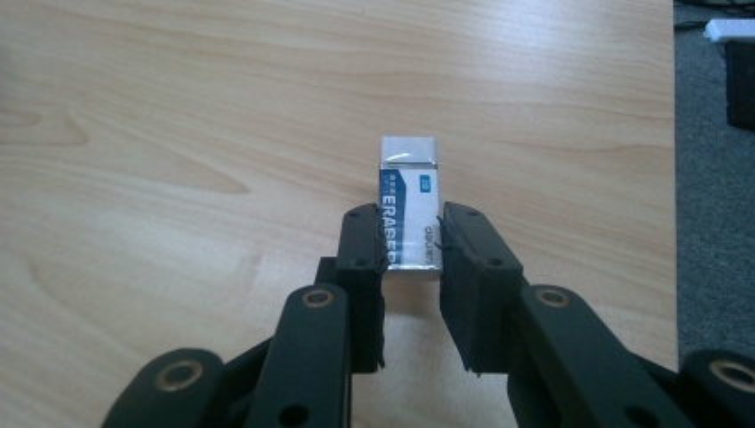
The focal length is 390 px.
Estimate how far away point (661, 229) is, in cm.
13.6
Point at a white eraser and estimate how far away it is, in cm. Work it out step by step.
Position in the image: (406, 179)
Opposite edges: (380, 205), (438, 203)
Apparent size = sqrt((438 - 380)^2 + (205 - 203)^2) = 58 px
Actual size: about 1.5 cm
Distance from the camera = focal length * actual size / apparent size = 390 * 1.5 / 58 = 10.1 cm
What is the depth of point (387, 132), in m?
0.155
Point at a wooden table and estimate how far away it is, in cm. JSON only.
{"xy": [180, 134], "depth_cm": 15.5}
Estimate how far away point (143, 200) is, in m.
0.141
